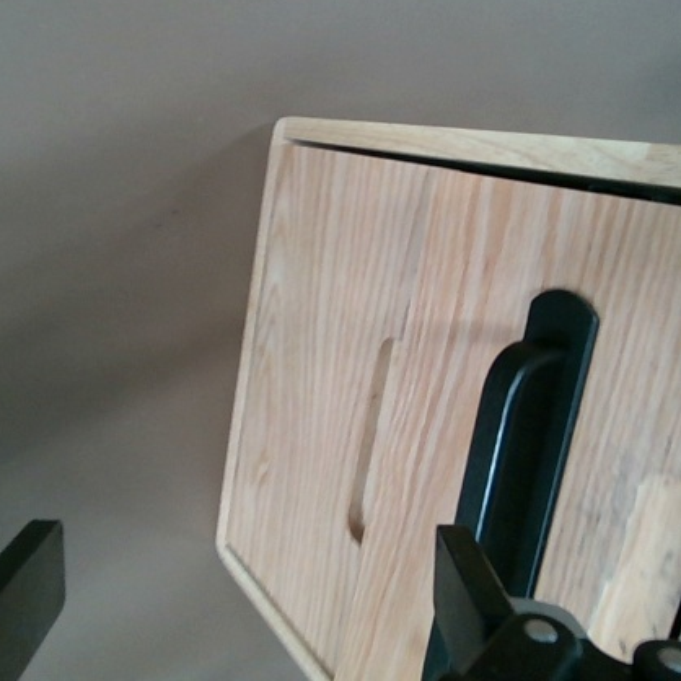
[request] Does the end effector need a leftward or rightward shift to align with the handle at (523, 447)? Answer in JSON.
[reply] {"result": "right"}
[request] What distance along the pointing axis separates the jaws from the handle at (523, 447)? Use millimeters. Answer in JSON.
[reply] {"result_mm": 80}
